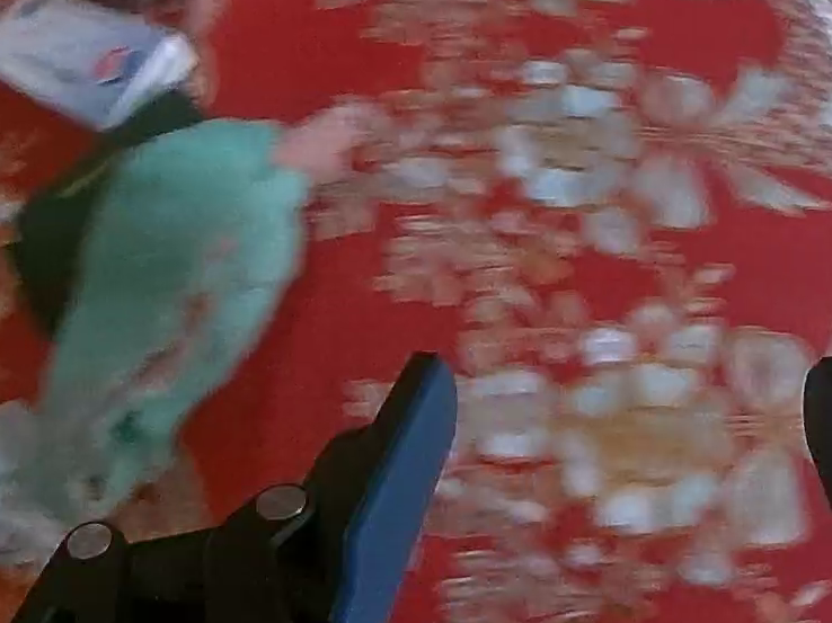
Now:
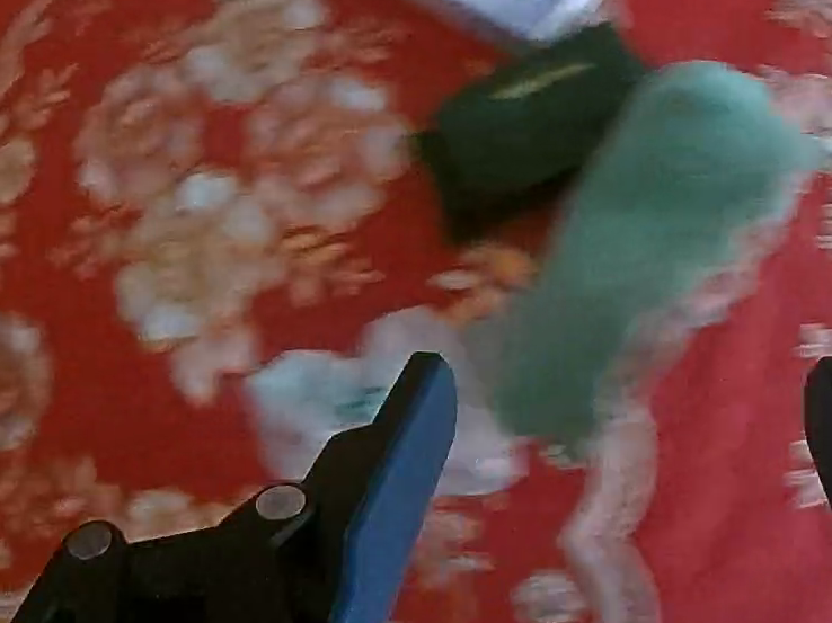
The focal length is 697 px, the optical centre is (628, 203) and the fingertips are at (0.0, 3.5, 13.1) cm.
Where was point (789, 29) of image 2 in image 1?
[380, 46]
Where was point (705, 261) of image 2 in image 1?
[136, 344]
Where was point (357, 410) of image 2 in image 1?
out of view
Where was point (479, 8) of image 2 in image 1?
[71, 106]
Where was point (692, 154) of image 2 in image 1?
[126, 237]
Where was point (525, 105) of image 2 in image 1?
[71, 201]
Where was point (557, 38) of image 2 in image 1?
[121, 123]
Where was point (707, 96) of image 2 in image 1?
[140, 173]
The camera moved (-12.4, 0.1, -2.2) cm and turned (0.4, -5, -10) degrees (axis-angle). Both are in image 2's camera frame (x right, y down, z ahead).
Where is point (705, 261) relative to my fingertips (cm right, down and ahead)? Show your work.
Same point in image 1: (136, 344)
Lens distortion: too large to triangulate
Depth ≈ 16.2 cm
Right of the camera = (x - centre x) × depth / focal length = (705 - 628) × 16.2 / 697 = 1.8 cm
Down from the camera = (y - centre y) × depth / focal length = (261 - 203) × 16.2 / 697 = 1.3 cm
From the fingertips = (right, down, depth) - fingertips = (1.8, 1.3, 16.2) - (0.0, 3.5, 13.1) = (1.8, -2.2, 3.1) cm
Would the fingertips close on that exact spot? no
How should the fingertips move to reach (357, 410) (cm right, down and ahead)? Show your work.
Same point in image 1: out of view, so can't triangulate
Depth ≈ 14.1 cm
Right of the camera ≈ -6.0 cm
Down from the camera ≈ 4.6 cm
From the fingertips = (right, down, depth) - fingertips = (-6.0, 4.6, 14.1) - (0.0, 3.5, 13.1) = (-6.0, 1.1, 1.0) cm
Would the fingertips close on that exact spot? no
